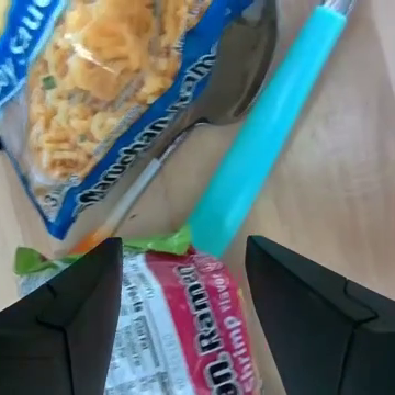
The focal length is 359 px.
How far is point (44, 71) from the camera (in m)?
0.12
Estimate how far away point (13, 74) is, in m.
0.13
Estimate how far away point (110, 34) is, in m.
0.11
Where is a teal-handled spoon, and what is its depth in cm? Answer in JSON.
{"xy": [264, 125], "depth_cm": 12.1}
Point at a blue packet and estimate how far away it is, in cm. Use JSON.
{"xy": [83, 110], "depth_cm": 11.9}
